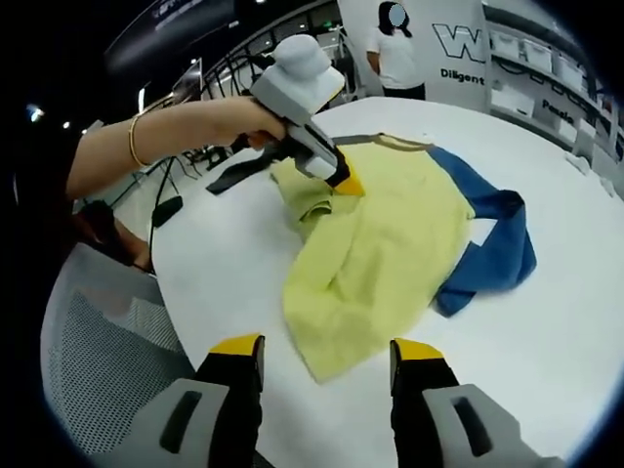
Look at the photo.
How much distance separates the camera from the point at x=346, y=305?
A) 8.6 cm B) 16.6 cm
B
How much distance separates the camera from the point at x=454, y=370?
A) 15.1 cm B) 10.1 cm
B
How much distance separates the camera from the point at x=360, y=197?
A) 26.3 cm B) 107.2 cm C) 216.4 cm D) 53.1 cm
A
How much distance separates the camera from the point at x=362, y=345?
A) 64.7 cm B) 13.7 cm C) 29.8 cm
B
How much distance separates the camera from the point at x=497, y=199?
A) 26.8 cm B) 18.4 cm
B
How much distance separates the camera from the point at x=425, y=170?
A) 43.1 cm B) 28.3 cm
B
